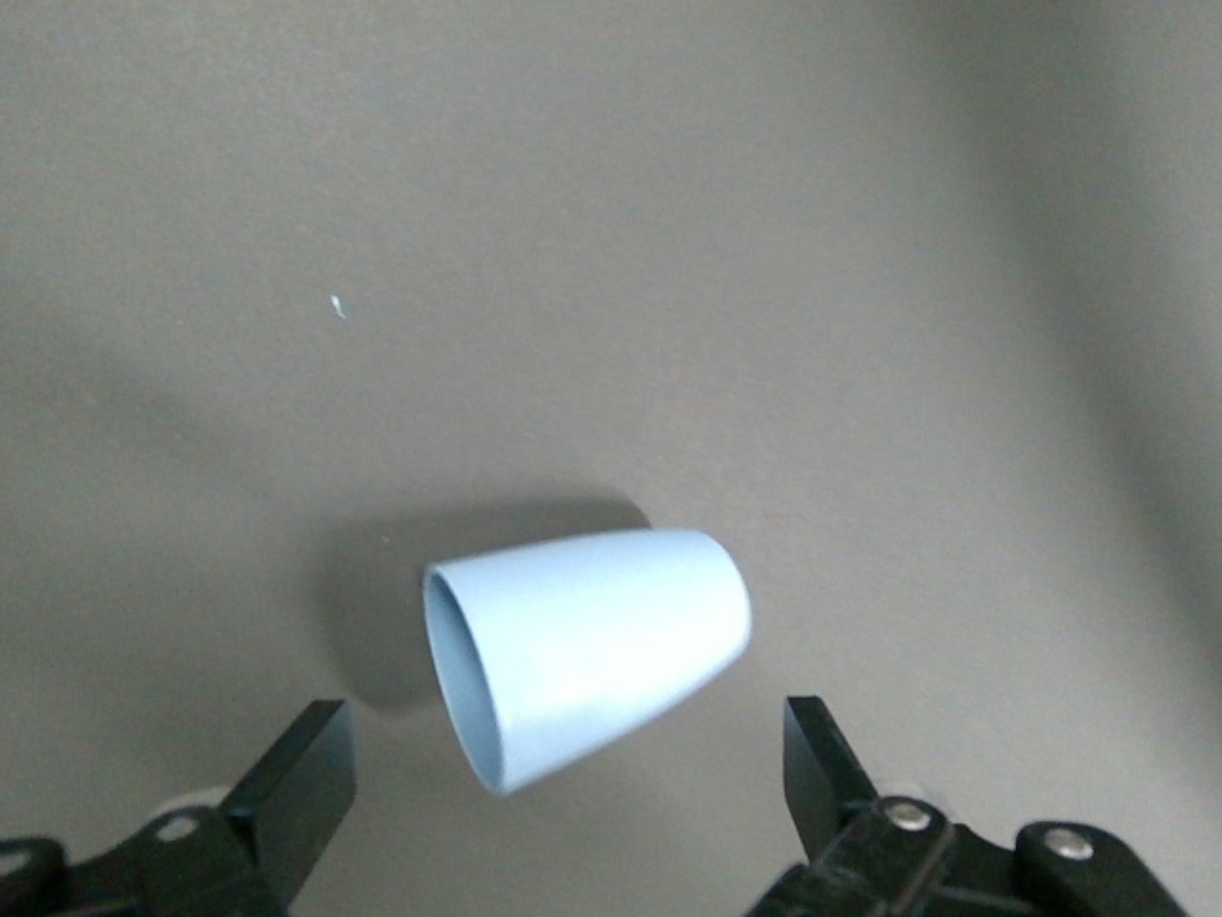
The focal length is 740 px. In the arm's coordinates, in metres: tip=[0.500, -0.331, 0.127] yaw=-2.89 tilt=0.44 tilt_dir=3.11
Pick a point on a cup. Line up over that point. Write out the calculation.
Cup: at (587, 650)
Where the gripper would land: (496, 641)
Offset right in the image ≈ 0.029 m
Offset up in the image ≈ -0.009 m
Image right, in the arm's axes = (cos(yaw), sin(yaw)) = (cos(-2.89), sin(-2.89)) = (-0.969, -0.249)
Image up, in the arm's axes = (-sin(yaw), cos(yaw)) = (0.249, -0.969)
Move = offset right * image right + offset up * image up = 0.029 * (-0.969, -0.249) + (-0.009) * (0.249, -0.969) = (-0.030, 0.001) m
New position = tip + move = (0.500, -0.331) + (-0.030, 0.001) = (0.470, -0.330) m
Length of the move = sqrt((-0.030)^2 + 0.001^2) = 0.030 m
Already lined up (within 0.02 m)? 0.030 >= 0.02, so no
